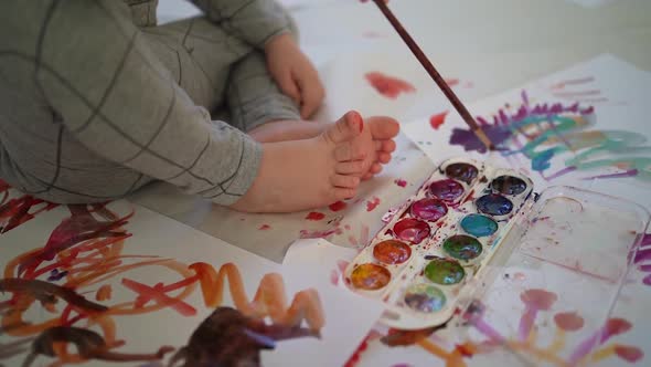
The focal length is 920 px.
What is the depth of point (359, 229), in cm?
74.5
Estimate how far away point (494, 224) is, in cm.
71.9
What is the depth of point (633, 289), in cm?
67.8
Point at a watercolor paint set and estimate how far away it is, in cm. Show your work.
Pixel: (439, 242)
Edge pixels: (382, 300), (508, 169)
Apparent size = √((508 - 382)² + (300 - 169)²) = 182 px
Physical size ≈ 14.0 cm
Distance from the camera = focal length · physical size / apparent size = 920 · 14.0 / 182 = 70.8 cm
